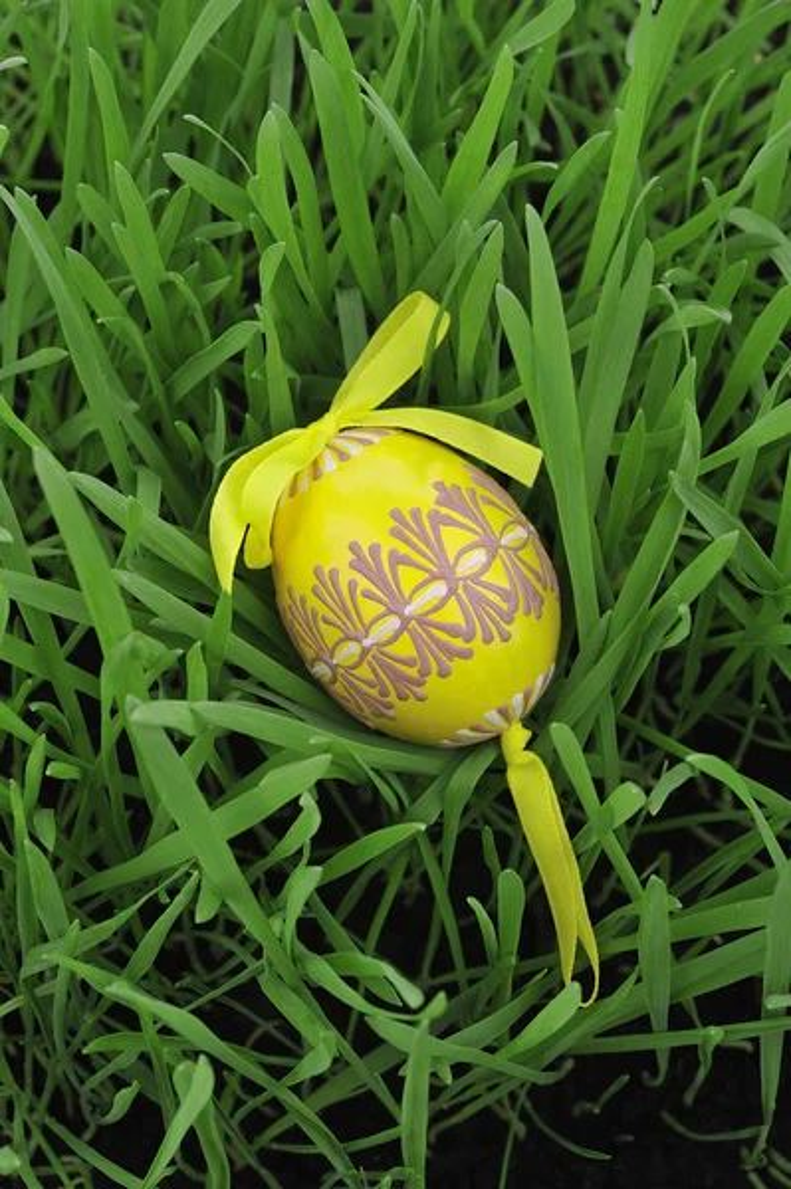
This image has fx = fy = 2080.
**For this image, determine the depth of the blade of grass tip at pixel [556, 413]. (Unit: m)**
Somewhere near 0.351 m.

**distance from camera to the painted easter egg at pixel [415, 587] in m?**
I'd estimate 0.355 m.

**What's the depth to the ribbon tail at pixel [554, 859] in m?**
0.368 m or so.

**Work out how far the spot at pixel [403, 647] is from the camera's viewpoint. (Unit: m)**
Roughly 0.355 m.

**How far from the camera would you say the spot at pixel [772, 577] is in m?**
Roughly 0.382 m from the viewpoint.

